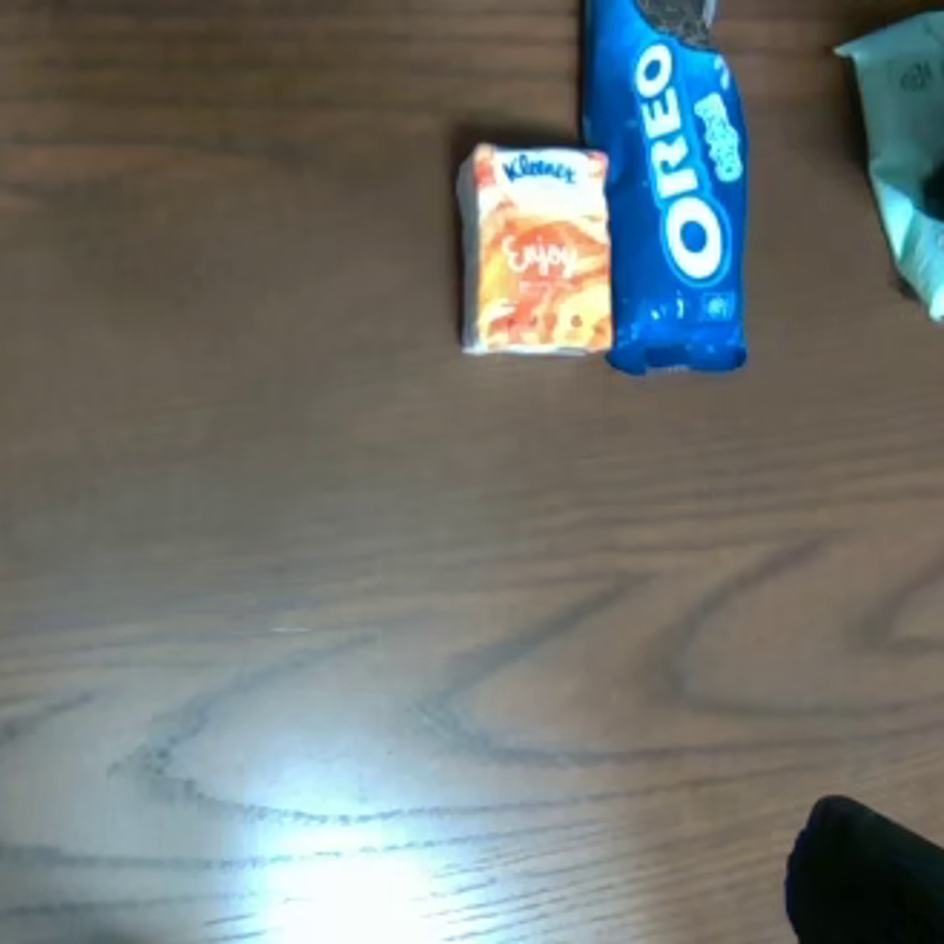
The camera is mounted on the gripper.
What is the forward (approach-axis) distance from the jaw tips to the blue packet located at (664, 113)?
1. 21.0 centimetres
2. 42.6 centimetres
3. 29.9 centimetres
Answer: 3.
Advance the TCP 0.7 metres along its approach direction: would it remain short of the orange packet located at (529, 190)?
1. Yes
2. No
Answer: 2.
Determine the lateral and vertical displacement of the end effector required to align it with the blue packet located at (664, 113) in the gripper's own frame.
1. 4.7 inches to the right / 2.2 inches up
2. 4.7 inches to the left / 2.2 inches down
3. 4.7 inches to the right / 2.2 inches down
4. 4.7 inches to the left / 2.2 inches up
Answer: 1.
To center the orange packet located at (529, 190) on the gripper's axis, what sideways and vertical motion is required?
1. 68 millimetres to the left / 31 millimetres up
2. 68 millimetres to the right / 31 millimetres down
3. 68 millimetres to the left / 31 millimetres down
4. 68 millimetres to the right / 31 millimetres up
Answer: 4.
